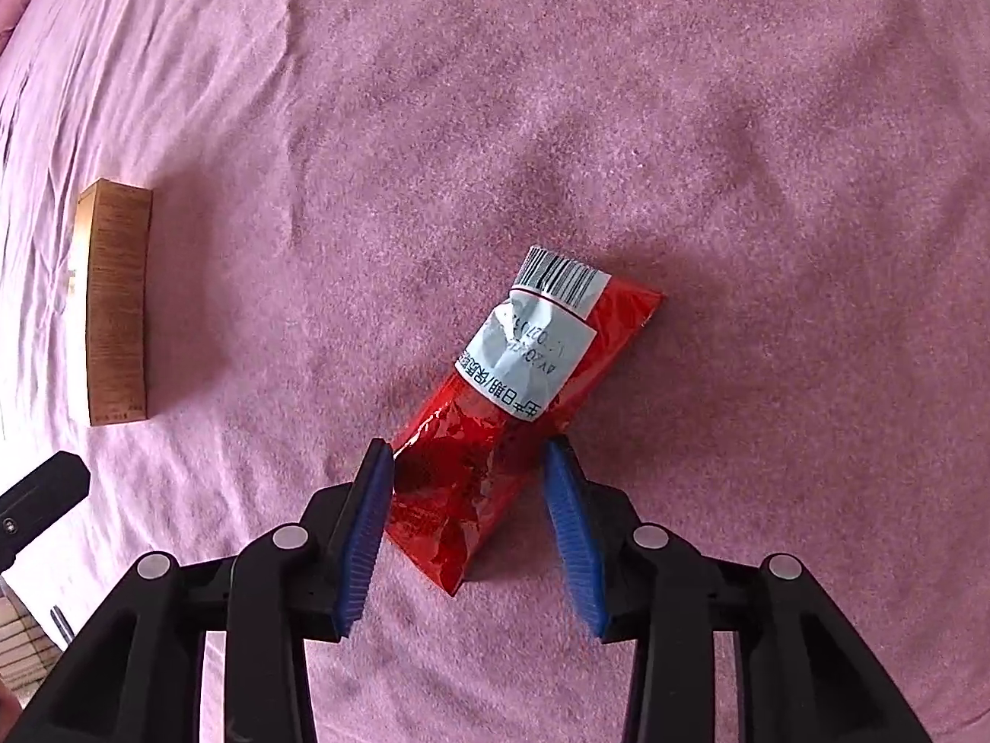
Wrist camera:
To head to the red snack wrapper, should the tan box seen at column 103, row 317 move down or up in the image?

Down

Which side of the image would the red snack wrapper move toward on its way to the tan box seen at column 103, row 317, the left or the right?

Left

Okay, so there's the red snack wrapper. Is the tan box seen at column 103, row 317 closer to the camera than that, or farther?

Farther

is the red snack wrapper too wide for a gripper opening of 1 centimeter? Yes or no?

Yes

